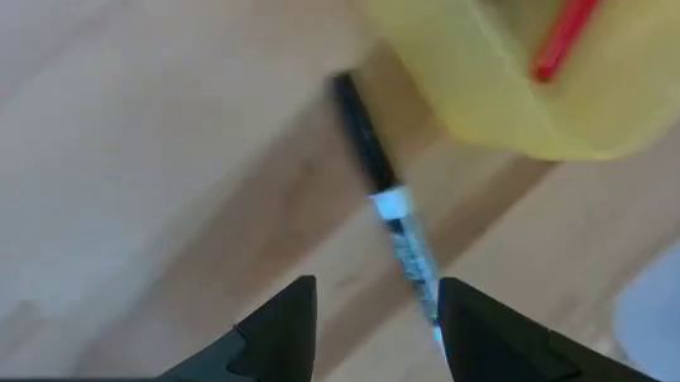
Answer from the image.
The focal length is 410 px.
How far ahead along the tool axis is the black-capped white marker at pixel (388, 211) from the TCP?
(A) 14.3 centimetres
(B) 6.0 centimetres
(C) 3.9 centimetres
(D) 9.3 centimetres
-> B
